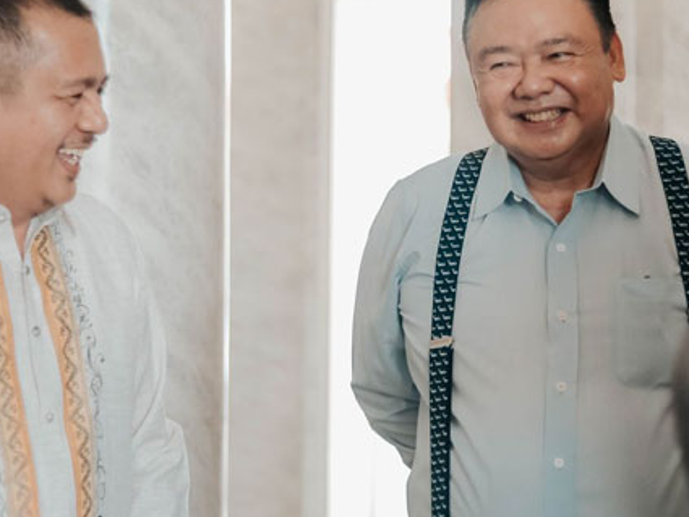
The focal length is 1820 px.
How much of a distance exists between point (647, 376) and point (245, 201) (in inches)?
203

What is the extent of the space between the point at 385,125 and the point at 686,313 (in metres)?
9.20

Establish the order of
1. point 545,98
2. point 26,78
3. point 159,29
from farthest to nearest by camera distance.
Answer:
point 159,29 → point 545,98 → point 26,78

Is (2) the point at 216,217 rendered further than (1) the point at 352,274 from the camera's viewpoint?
No

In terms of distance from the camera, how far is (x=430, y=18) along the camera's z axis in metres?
11.9

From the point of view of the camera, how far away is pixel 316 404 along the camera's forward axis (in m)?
8.30

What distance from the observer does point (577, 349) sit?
3.10m

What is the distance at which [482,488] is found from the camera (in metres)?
3.11

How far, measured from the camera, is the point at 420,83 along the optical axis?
12014mm

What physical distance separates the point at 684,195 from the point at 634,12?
1.72 meters

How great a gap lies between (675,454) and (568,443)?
7.3 inches

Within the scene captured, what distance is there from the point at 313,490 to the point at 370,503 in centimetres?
387

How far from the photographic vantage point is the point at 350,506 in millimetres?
12376

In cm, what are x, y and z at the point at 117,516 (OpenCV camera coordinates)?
(-33, 37, 265)

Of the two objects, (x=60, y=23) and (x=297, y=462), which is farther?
(x=297, y=462)

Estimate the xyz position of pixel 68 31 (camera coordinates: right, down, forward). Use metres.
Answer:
(-0.39, -0.32, 2.59)

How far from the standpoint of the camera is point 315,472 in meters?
8.34

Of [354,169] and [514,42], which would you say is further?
[354,169]

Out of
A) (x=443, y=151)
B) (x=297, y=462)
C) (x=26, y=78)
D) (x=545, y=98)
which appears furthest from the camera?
(x=443, y=151)

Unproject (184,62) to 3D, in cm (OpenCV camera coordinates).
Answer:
(-38, -47, 436)

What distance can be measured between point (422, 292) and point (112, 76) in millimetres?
1292

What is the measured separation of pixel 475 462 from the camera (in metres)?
3.12

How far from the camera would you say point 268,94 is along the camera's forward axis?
812cm
